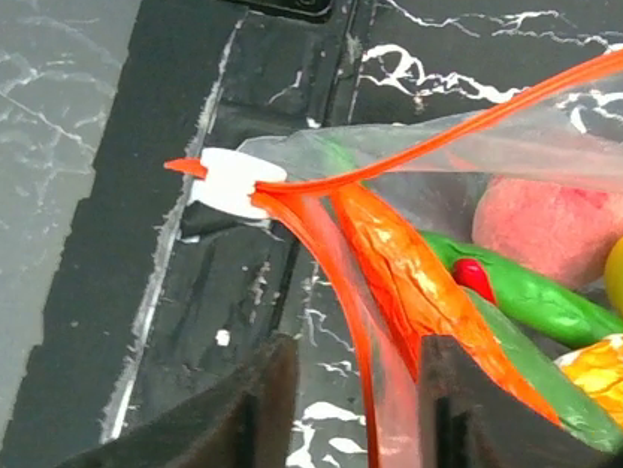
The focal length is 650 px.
How far off is pixel [345, 44] from whoever took this picture, in inches? Answer in a sentence.
From the lens, pixel [345, 44] is about 15.0 inches away.
Can you measure pixel [35, 130] to pixel [271, 109], in inches? Answer in a sentence.
The distance from pixel [35, 130] to pixel [271, 109] is 5.1 inches.
How far would I have to move to get from pixel [301, 414] to pixel [85, 192] in a straight line, in inches? Answer in a sentence.
Between pixel [301, 414] and pixel [85, 192], the distance is 6.6 inches.
